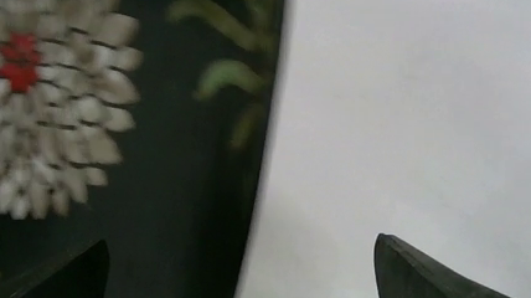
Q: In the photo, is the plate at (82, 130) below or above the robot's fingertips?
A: above
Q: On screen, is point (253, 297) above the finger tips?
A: no
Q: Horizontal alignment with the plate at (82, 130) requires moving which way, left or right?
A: left
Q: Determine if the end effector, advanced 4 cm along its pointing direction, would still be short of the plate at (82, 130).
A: yes
